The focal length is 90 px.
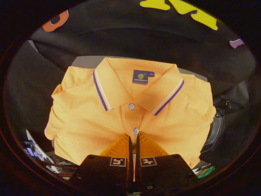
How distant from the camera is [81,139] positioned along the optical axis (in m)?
0.12

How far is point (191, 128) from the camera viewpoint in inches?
4.49

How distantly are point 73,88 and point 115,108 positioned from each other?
3.69 inches

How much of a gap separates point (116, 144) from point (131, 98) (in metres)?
0.08

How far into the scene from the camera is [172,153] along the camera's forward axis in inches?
4.06

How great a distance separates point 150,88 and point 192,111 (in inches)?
3.57

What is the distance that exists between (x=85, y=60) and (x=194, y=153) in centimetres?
34.4

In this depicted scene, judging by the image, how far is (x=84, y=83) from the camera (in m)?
0.14

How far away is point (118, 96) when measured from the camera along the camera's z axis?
128mm

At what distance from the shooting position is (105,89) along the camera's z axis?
129mm

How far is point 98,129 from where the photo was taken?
0.12 meters

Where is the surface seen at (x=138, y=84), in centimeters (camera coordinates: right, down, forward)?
(1.3, -2.3, 13.3)

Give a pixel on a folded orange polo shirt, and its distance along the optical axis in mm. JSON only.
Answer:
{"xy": [89, 114], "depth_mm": 127}

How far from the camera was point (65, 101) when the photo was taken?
0.431 ft

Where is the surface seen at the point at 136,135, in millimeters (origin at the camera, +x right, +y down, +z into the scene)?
(8, 64, 118)
